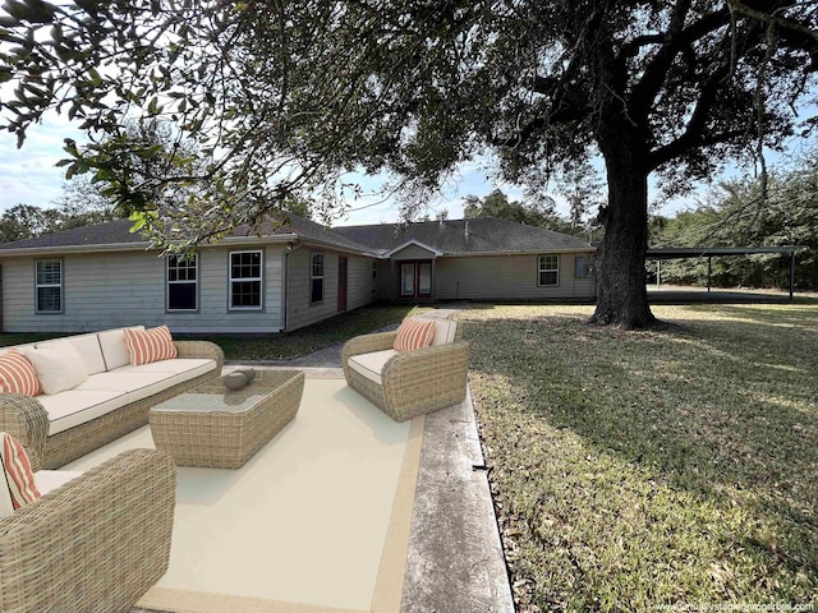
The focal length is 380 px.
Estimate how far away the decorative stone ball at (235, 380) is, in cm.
368.6
